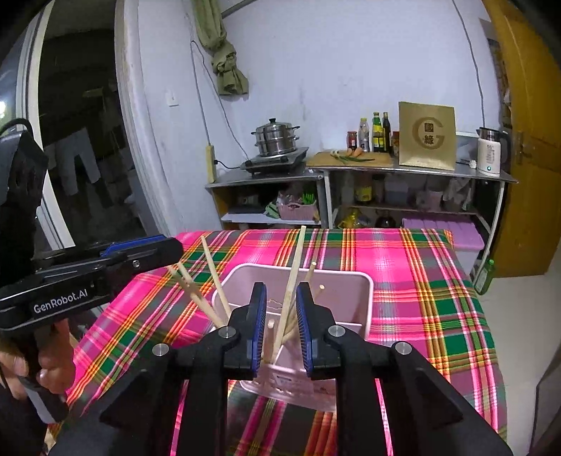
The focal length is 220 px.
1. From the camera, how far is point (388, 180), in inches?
48.5 in.
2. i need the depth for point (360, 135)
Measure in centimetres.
125.8 cm.
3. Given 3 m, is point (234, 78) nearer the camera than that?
Yes.
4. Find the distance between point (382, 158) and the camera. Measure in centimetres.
104.0 cm.
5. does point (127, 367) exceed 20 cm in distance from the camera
Yes.
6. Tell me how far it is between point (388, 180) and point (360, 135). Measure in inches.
13.4 in.
